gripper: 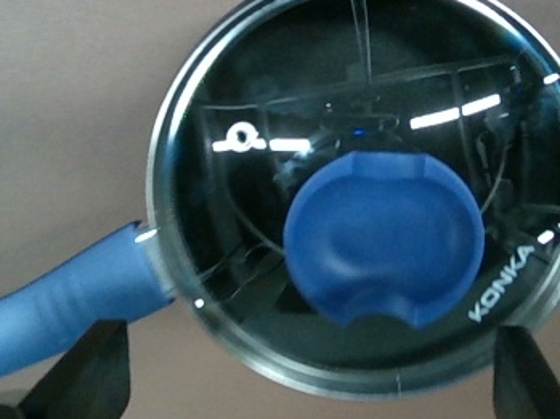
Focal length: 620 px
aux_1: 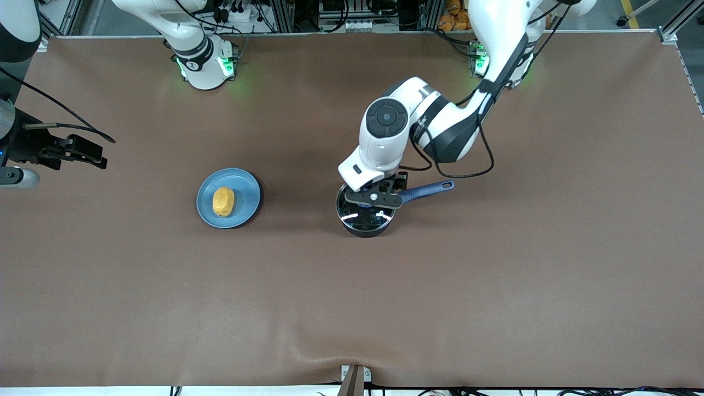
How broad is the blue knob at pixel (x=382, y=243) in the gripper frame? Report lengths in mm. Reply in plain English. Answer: I'd say 62 mm.
